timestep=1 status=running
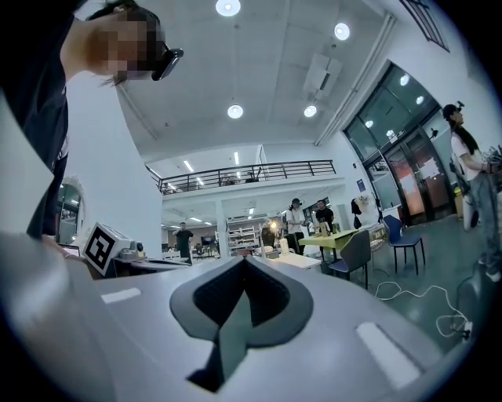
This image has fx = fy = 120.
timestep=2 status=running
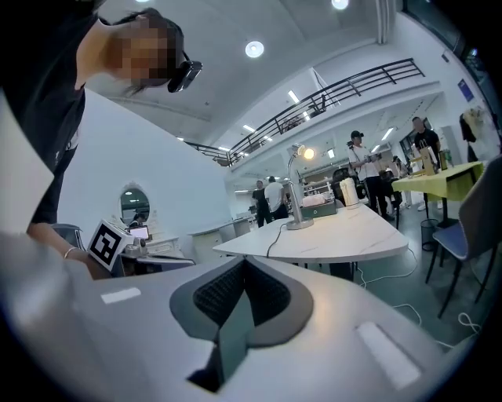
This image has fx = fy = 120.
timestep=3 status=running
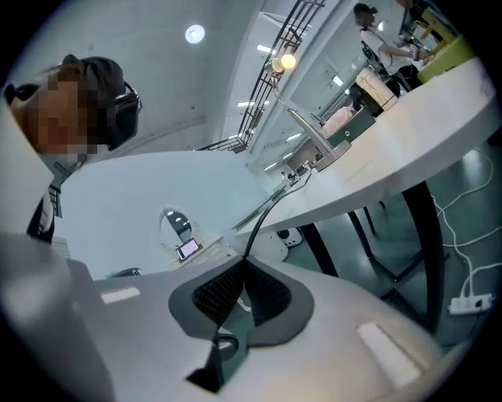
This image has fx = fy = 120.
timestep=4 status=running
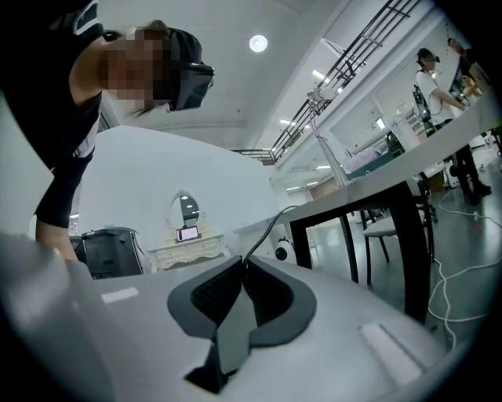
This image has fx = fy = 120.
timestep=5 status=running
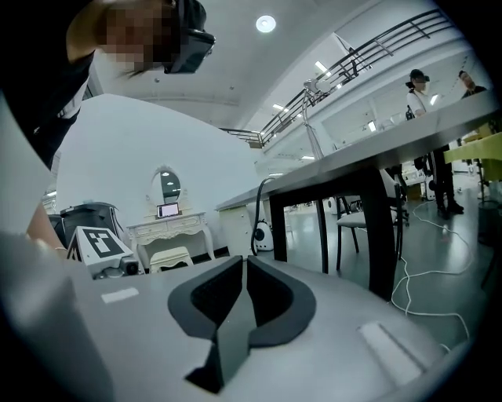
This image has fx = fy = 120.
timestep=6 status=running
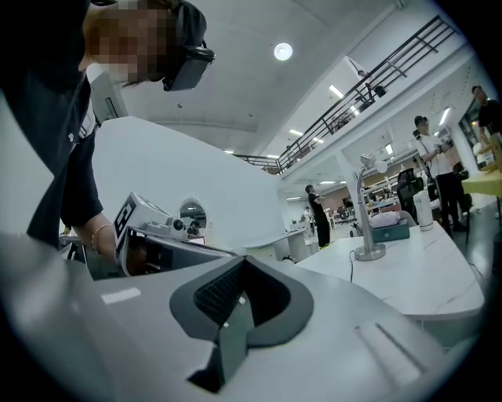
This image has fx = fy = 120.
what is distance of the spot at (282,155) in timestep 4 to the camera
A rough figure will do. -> 4.9 m
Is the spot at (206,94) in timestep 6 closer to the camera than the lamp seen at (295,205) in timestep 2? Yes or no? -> No
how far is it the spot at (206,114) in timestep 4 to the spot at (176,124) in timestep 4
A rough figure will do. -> 1.5 m
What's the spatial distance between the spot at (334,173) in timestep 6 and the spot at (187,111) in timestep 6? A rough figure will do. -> 7.1 m
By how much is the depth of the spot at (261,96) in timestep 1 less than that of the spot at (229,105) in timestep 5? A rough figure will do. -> 1.4 m
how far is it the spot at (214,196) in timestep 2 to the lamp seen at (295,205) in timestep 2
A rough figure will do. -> 2.0 m
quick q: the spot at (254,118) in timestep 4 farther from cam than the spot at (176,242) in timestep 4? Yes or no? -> Yes
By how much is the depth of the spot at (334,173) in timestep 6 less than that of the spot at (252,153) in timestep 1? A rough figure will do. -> 1.8 m
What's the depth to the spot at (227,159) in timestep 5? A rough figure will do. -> 2.2 m
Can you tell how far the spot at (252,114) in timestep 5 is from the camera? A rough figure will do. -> 4.9 m
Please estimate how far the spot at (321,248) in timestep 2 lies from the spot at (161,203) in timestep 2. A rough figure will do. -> 2.0 m
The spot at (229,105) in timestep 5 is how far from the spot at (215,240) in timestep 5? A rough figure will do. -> 6.4 m
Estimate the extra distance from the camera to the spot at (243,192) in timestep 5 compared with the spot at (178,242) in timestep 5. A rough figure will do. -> 0.7 m
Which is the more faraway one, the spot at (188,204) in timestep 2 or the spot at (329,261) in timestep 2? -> The spot at (188,204) in timestep 2
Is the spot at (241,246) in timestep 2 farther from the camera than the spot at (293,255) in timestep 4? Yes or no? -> No
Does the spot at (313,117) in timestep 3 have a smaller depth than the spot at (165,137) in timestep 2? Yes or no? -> No
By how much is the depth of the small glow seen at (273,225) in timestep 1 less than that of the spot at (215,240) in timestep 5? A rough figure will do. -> 0.7 m
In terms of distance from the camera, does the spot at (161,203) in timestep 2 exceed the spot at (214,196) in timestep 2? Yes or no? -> No
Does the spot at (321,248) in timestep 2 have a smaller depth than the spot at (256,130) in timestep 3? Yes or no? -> Yes
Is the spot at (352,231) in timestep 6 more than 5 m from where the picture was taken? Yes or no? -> No
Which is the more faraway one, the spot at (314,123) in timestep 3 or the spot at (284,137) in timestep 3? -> The spot at (284,137) in timestep 3
